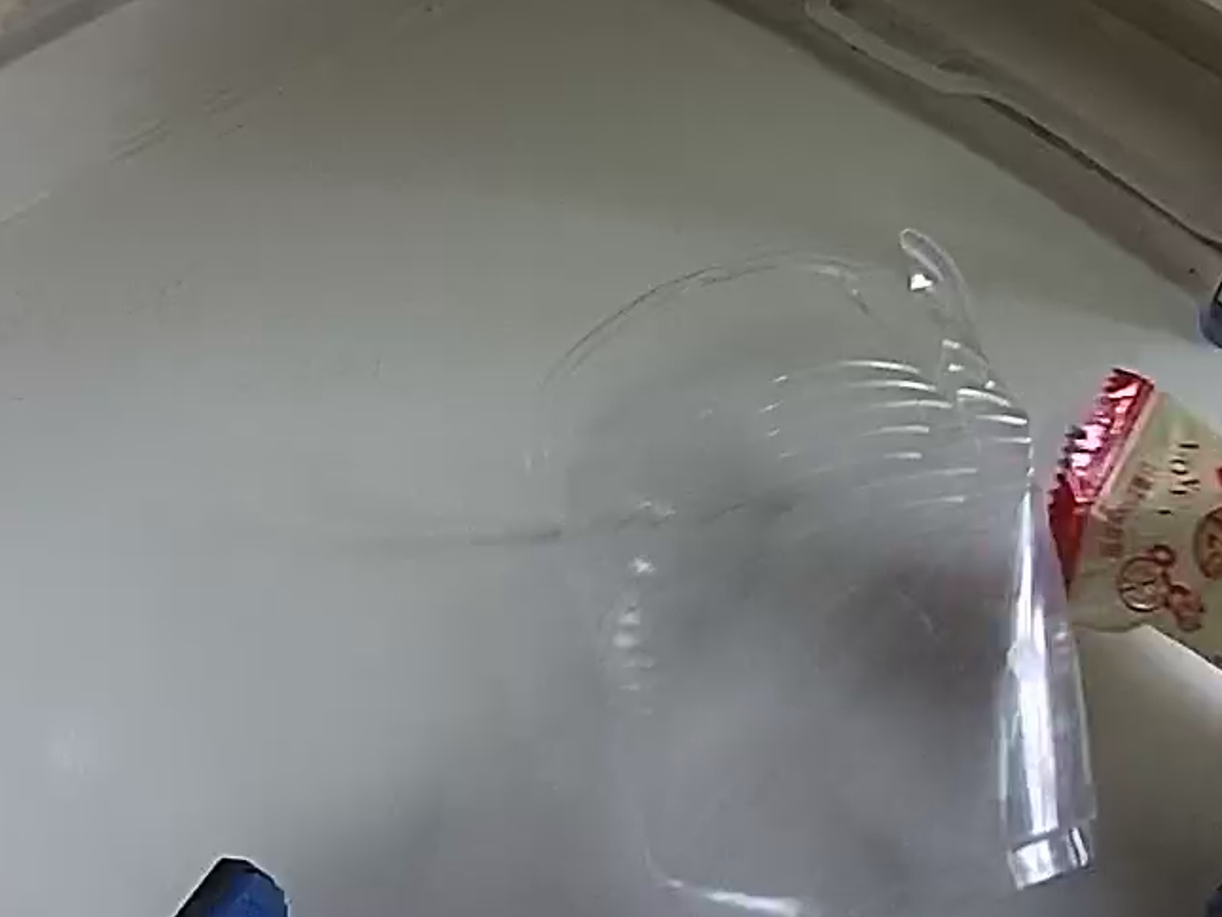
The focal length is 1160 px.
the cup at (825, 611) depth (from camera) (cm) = 18
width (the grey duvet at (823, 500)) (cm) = grey duvet not visible
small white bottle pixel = not found
